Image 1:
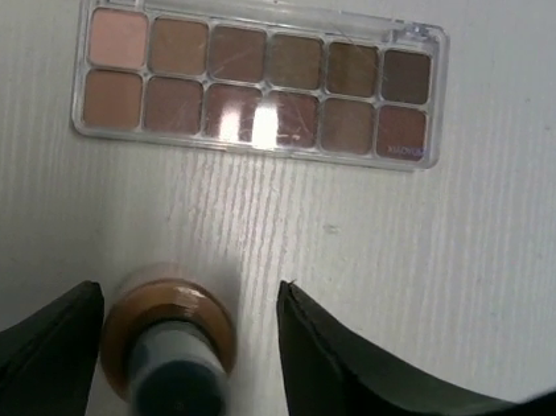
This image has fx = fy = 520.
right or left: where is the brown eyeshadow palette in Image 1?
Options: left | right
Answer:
left
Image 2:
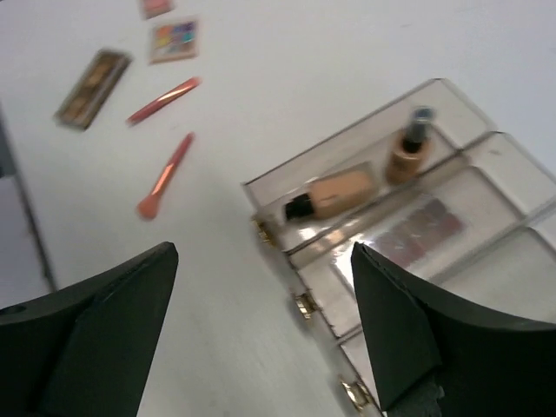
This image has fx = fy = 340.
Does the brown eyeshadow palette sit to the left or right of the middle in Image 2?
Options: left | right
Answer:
left
